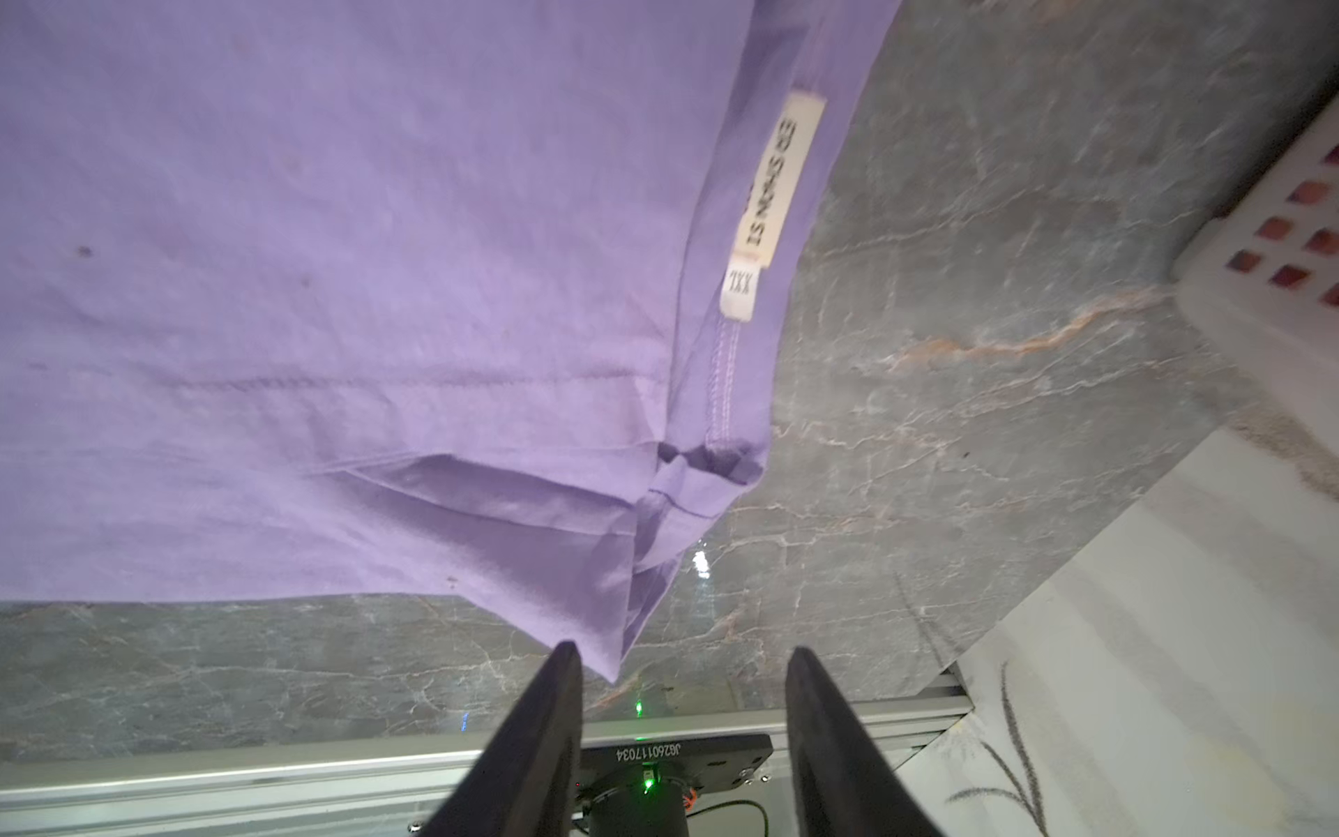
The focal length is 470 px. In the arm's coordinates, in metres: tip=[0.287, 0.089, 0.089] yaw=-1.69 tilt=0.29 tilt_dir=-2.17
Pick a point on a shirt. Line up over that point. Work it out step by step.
Shirt: at (363, 290)
Going straight down, the gripper lands at: (621, 429)
Offset right in the picture ≈ -0.060 m
Offset up in the picture ≈ 0.053 m
Picture right, in the arm's axes = (cos(yaw), sin(yaw)) = (cos(-1.69), sin(-1.69)) = (-0.119, -0.993)
Picture up, in the arm's axes = (-sin(yaw), cos(yaw)) = (0.993, -0.119)
Move = offset right × picture right + offset up × picture up = -0.060 × (-0.119, -0.993) + 0.053 × (0.993, -0.119) = (0.060, 0.053) m
Target = tip + move = (0.287, 0.089) + (0.060, 0.053) = (0.347, 0.142) m
Distance to move = √(0.060² + 0.053²) = 0.080 m
Already lined up (within 0.02 m)? 0.080 ≥ 0.02, so no
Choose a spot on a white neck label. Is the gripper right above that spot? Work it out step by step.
White neck label: at (771, 189)
Going straight down, the gripper lands at: (621, 429)
Offset right in the picture ≈ 0.045 m
Offset up in the picture ≈ 0.069 m
Picture right, in the arm's axes = (cos(yaw), sin(yaw)) = (cos(-1.69), sin(-1.69)) = (-0.119, -0.993)
Picture up, in the arm's axes = (-sin(yaw), cos(yaw)) = (0.993, -0.119)
Move = offset right × picture right + offset up × picture up = 0.045 × (-0.119, -0.993) + 0.069 × (0.993, -0.119) = (0.063, -0.053) m
Target = tip + move = (0.287, 0.089) + (0.063, -0.053) = (0.350, 0.036) m
Distance to move = √(0.063² + (-0.053)²) = 0.082 m
Lined up (within 0.02 m)? 0.082 ≥ 0.02, so no
